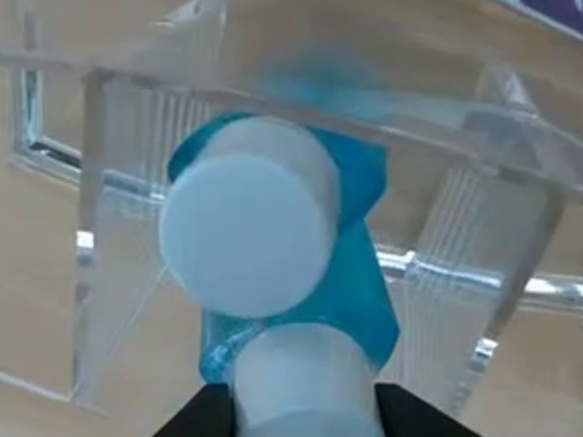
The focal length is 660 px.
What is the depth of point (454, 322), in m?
0.19
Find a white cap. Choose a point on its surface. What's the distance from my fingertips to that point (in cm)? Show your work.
Where the fingertips would meet: pixel (311, 415), depth ≈ 10.9 cm
White cap: pixel (252, 204), depth ≈ 8.3 cm
Ahead = object depth - fingertip depth = 8.3 - 10.9 = -2.6 cm
Right of the fingertips ≈ -1.0 cm
Down from the fingertips ≈ -3.1 cm
Total distance = √(ahead² + right² + down²) = √((-2.6)² + (-1.0)² + (-3.1)²) = 4.2 cm
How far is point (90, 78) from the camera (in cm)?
17.4
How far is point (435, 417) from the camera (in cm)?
9.0
